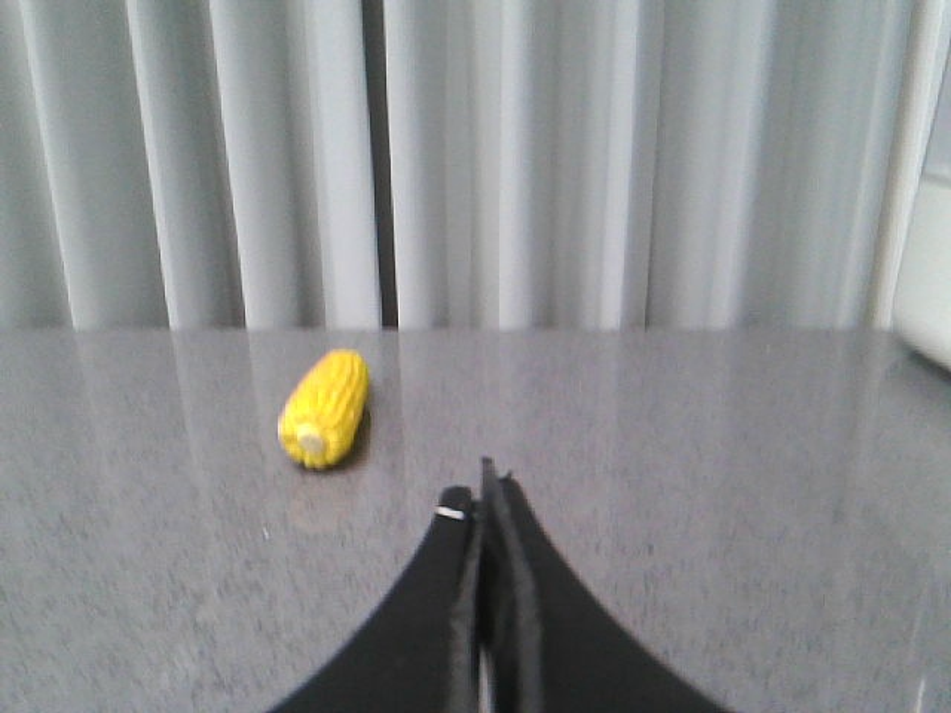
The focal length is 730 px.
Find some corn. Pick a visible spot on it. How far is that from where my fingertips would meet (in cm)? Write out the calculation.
Where the fingertips would meet: pixel (489, 539), depth ≈ 11.7 cm
Corn: pixel (321, 415), depth ≈ 49.7 cm
Ahead = object depth - fingertip depth = 49.7 - 11.7 = 38.0 cm
Right of the fingertips ≈ -10.4 cm
Down from the fingertips ≈ 2.0 cm
Total distance = √(ahead² + right² + down²) = √(38.0² + (-10.4)² + 2.0²) = 39.4 cm
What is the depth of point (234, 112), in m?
0.77
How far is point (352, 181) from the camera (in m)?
0.79
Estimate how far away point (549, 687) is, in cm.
6.4
